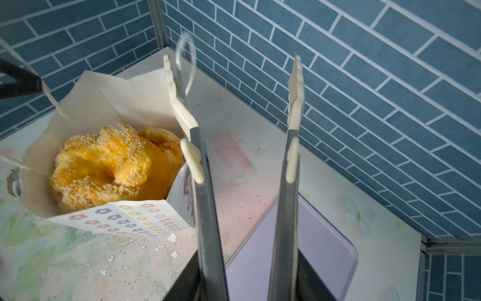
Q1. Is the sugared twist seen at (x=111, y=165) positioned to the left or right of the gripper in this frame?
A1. left

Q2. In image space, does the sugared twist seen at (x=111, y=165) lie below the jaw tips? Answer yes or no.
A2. no

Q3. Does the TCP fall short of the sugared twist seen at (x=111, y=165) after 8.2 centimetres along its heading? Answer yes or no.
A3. yes

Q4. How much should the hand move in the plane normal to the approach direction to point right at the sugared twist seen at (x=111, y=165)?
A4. 18.2 centimetres to the left, 2.6 centimetres down

